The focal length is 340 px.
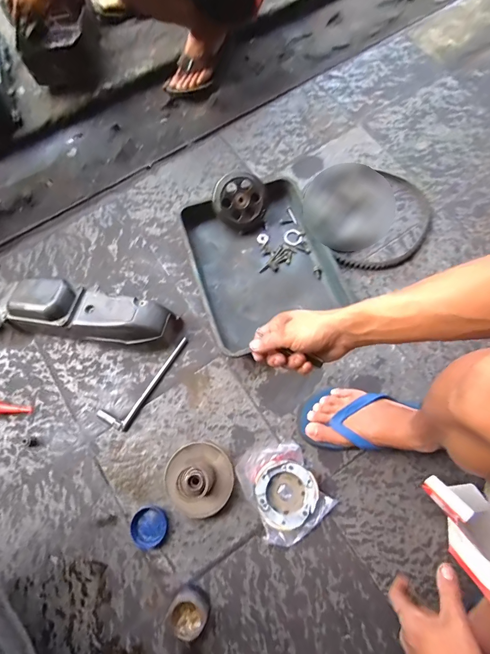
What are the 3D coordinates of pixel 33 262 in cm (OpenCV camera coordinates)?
(-46.5, -14.3, 74.7)

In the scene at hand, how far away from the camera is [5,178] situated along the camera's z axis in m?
0.846

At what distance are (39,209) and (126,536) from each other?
766 millimetres

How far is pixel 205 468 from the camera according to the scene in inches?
23.47

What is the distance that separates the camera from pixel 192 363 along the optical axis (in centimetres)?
67.5

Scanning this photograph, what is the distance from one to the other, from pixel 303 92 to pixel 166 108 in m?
0.371

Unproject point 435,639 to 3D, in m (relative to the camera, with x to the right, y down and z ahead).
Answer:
(0.215, 0.353, 0.384)

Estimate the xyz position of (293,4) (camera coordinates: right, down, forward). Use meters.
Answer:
(0.148, -0.978, 1.030)

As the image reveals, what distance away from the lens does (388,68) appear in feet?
2.857

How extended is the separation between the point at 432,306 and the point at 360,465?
1.160ft

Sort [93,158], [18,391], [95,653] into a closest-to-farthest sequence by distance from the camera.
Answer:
[95,653], [18,391], [93,158]

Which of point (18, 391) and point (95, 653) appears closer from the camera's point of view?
point (95, 653)

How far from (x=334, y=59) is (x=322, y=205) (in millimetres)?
470

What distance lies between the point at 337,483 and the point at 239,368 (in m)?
0.272

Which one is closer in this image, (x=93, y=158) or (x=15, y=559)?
(x=15, y=559)

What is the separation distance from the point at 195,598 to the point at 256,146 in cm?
91.9

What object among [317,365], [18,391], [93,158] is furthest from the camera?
[93,158]

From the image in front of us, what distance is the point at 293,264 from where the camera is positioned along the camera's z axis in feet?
2.363

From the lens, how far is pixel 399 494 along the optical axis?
594mm

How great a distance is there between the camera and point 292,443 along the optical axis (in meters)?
0.618

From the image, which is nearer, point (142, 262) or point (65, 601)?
point (65, 601)

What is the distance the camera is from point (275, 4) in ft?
3.522

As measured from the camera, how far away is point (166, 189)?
0.792 meters
